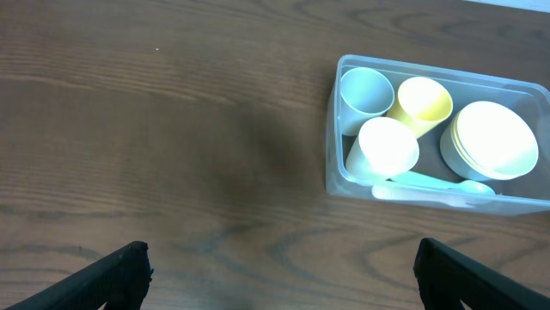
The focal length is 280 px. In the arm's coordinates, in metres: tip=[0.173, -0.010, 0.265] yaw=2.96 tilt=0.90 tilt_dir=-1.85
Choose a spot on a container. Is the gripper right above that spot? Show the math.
Container: at (509, 202)
Spot straight below the gripper: (246, 276)
Error right in the image ≈ 0.307 m
Error up in the image ≈ 0.083 m
Image right, in the arm's axes = (cos(yaw), sin(yaw)) = (cos(2.96), sin(2.96)) = (-0.984, 0.181)
Image up, in the arm's axes = (-sin(yaw), cos(yaw)) = (-0.181, -0.984)
Move = error right * image right + error up * image up = 0.307 * (-0.984, 0.181) + 0.083 * (-0.181, -0.984) = (-0.317, -0.026) m
New position = tip + move = (0.173, -0.010) + (-0.317, -0.026) = (-0.144, -0.036) m
Length of the move = sqrt((-0.317)^2 + (-0.026)^2) = 0.318 m
Lined up (within 0.02 m)? 0.318 >= 0.02, so no
